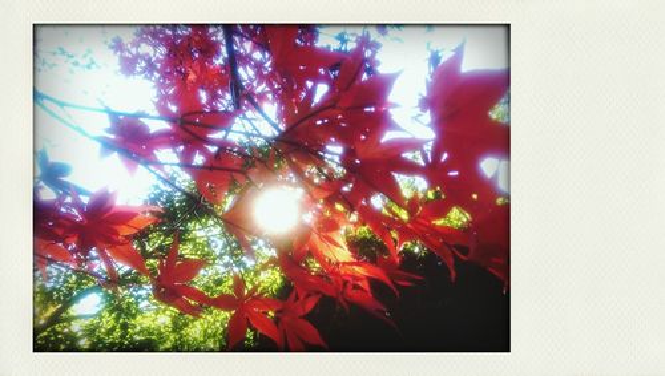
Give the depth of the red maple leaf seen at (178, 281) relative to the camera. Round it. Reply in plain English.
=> The camera depth at the red maple leaf seen at (178, 281) is 54 cm.
